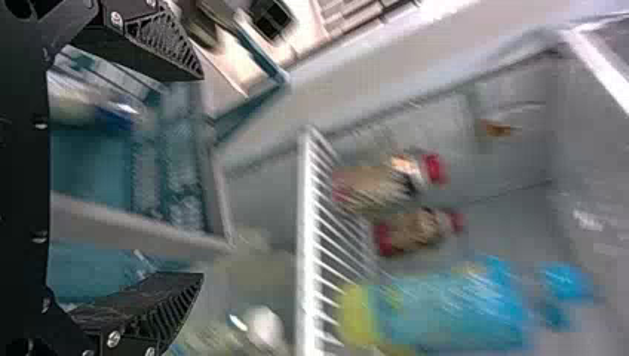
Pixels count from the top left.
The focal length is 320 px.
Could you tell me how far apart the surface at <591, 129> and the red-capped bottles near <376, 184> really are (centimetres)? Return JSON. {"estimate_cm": 21.7}
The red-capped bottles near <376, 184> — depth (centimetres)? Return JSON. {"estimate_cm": 36.1}
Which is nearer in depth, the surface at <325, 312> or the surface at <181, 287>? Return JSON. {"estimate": "surface at <181, 287>"}
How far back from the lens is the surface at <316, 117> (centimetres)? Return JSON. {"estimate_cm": 41.2}
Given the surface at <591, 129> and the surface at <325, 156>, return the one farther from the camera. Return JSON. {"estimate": "surface at <325, 156>"}
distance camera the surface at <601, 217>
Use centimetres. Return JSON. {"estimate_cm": 37.1}
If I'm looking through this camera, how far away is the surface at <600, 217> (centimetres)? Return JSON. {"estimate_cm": 37.4}
